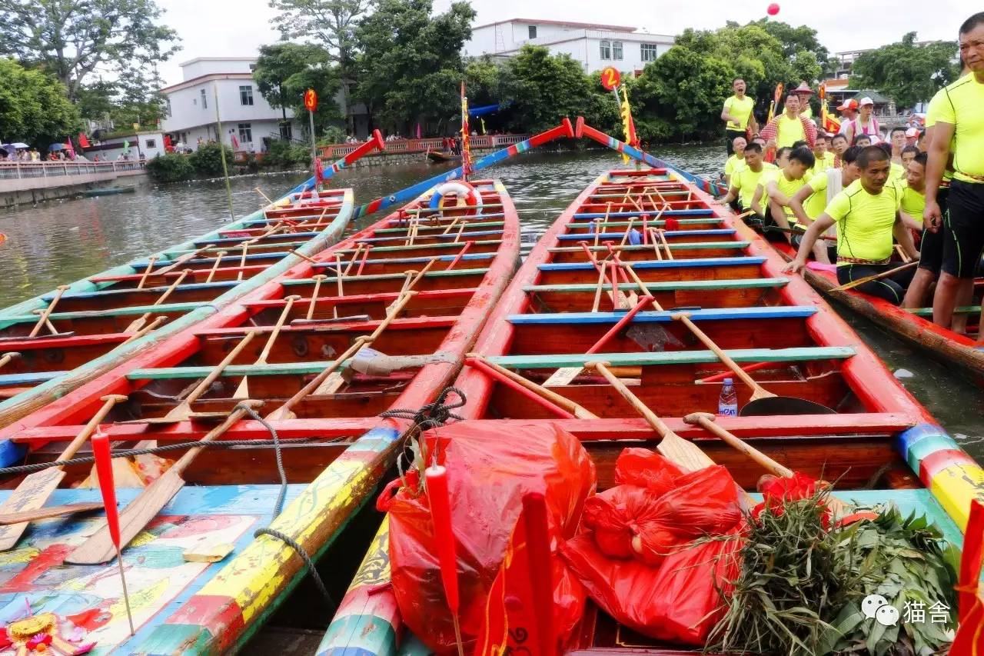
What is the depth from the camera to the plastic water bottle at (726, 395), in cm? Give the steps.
Edges: (728, 377), (728, 416)
Physical size across the view: about 18.8 cm
Size in pixels = 416 - 377 = 39 px
Focal length: about 650 px
Depth = focal length * physical size / size in pixels = 650 * 18.8 / 39 = 313.3 cm
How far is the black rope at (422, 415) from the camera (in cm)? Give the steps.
Edges: (383, 418), (460, 389)
Physical size across the view: about 32.7 cm
Size in pixels = sqrt((460 - 383)^2 + (418 - 389)^2) = 82 px
Depth = focal length * physical size / size in pixels = 650 * 32.7 / 82 = 259.2 cm
